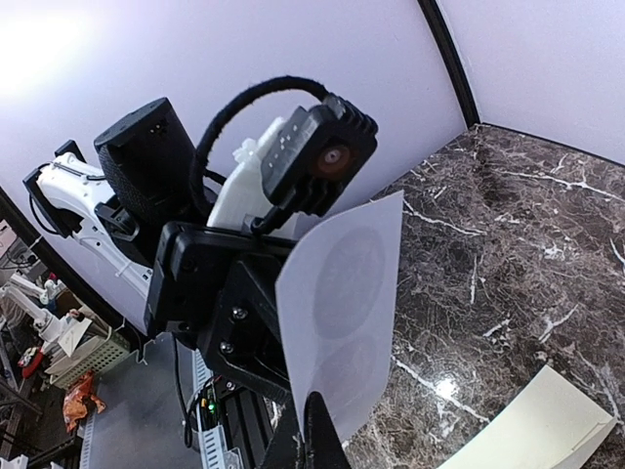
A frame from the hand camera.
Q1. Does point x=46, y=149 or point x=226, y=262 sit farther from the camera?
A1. Point x=46, y=149.

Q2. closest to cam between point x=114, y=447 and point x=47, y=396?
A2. Point x=114, y=447.

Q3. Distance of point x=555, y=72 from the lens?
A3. Approx. 44.3 centimeters.

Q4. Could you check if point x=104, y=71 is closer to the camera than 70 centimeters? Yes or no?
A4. Yes.

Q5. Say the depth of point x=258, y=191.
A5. Approx. 16.7 centimeters.

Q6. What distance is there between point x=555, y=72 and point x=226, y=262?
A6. Approx. 65.5 centimeters.

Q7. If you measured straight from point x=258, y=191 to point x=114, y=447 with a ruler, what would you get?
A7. Approx. 65.8 centimeters.

